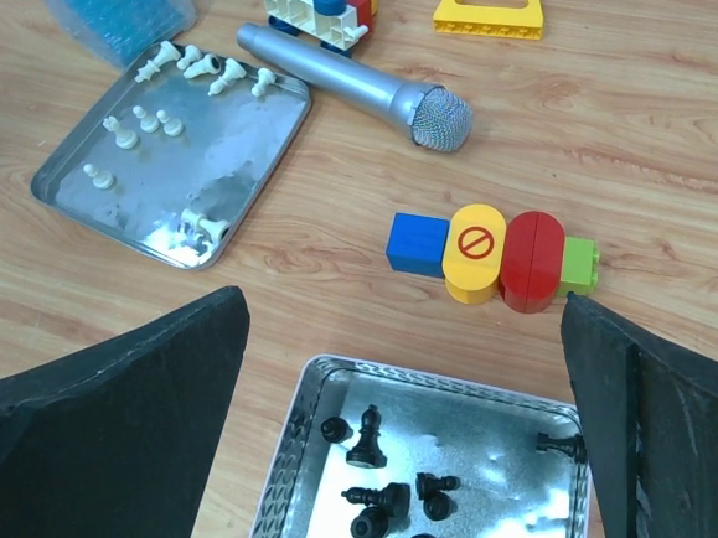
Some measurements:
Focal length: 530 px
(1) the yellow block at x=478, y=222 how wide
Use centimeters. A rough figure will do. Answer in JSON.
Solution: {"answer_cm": 4}
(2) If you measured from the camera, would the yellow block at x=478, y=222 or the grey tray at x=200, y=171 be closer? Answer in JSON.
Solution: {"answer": "yellow block"}
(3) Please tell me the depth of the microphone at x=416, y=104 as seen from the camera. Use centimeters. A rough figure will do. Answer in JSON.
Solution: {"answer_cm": 39}
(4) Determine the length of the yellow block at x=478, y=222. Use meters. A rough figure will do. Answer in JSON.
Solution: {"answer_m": 0.07}
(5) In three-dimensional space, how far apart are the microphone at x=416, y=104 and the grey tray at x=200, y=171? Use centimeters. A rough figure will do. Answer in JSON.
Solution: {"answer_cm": 19}
